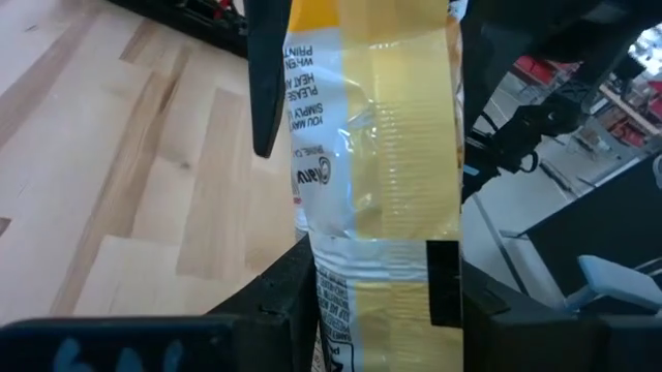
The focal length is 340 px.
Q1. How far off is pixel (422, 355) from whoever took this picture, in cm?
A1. Approximately 6.9cm.

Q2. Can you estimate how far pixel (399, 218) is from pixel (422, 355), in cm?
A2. About 2.9cm apart.

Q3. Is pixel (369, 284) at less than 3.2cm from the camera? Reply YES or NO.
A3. NO

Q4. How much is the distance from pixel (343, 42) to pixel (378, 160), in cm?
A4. The distance is about 2.6cm.

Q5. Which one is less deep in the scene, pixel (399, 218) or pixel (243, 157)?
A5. Pixel (399, 218) is nearer the lens.

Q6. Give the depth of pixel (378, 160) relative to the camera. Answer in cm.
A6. About 6.9cm from the camera.

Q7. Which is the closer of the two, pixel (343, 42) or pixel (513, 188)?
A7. Pixel (343, 42) sits closer.

